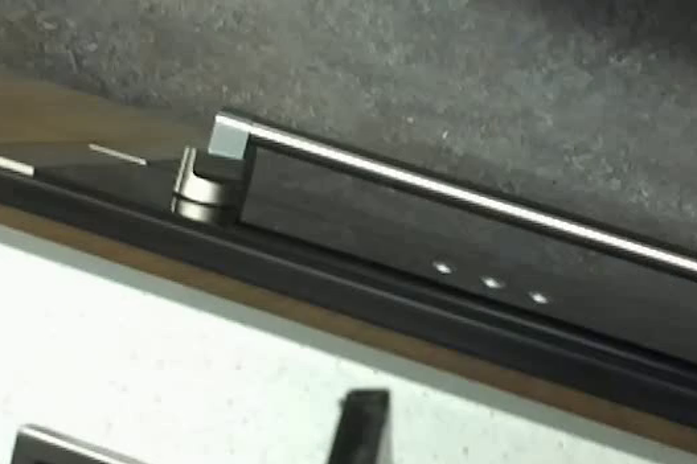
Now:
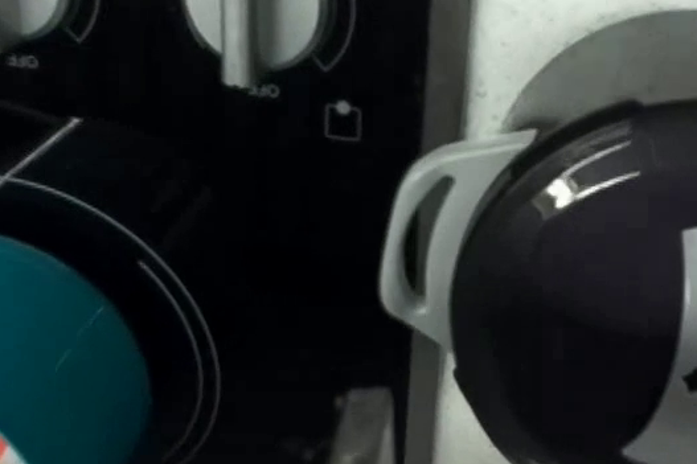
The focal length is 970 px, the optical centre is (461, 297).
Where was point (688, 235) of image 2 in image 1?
out of view
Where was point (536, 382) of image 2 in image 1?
out of view
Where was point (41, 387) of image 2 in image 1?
out of view
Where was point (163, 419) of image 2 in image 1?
out of view
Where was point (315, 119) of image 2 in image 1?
out of view
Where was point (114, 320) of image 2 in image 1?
out of view
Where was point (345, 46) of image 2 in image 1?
out of view
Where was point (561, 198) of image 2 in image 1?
out of view
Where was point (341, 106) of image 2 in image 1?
out of view
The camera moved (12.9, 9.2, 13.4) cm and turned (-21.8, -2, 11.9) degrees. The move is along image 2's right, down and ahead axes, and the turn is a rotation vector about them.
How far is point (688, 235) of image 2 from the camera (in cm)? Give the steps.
Same point in image 1: out of view, so can't triangulate
Depth by eye ≈ 20.2 cm
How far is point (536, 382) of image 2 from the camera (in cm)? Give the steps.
Same point in image 1: out of view, so can't triangulate
Depth by eye ≈ 22.8 cm
